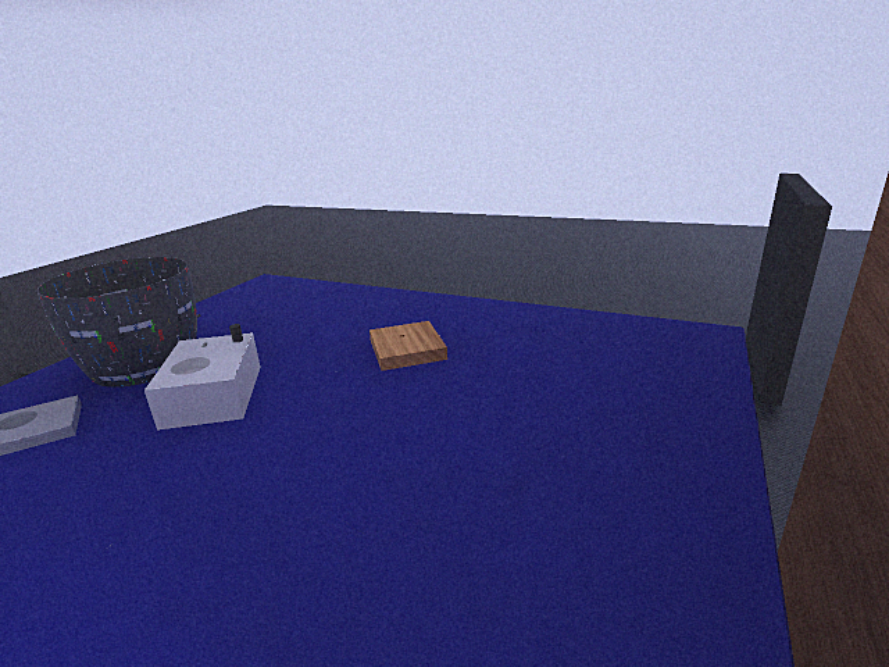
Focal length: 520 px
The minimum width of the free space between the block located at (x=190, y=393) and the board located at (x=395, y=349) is 14.5 centimeters.
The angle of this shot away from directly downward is 66°.
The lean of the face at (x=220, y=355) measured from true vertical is 90°.
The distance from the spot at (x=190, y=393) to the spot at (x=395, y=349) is 23.3 centimeters.
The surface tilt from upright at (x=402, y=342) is 90°.
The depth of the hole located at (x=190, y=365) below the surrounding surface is 1.3 centimeters.
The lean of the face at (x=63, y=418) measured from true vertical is 89°.
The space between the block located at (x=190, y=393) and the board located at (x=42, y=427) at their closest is 8.3 centimeters.
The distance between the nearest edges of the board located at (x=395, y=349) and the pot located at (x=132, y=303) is 22.4 centimeters.
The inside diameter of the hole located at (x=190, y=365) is 4.0 centimeters.
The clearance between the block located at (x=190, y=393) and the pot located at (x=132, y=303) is 1.0 centimeters.
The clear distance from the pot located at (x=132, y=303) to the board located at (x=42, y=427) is 3.4 centimeters.
